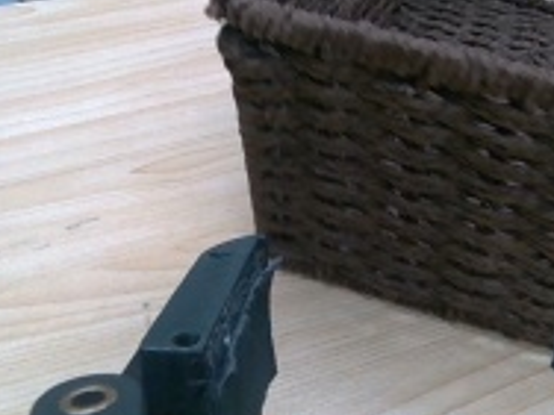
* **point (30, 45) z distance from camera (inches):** 15.6
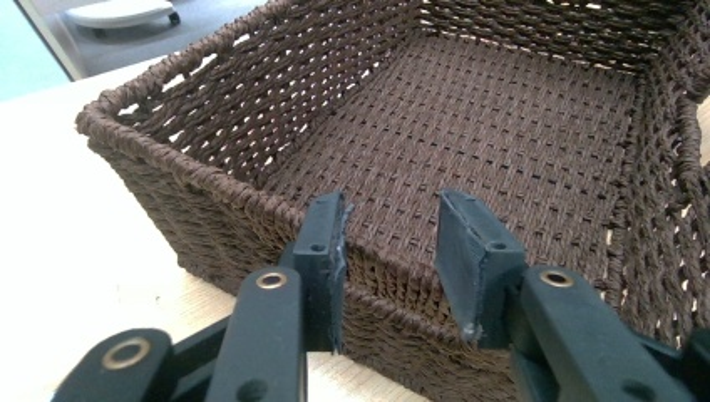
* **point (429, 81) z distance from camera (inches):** 14.2
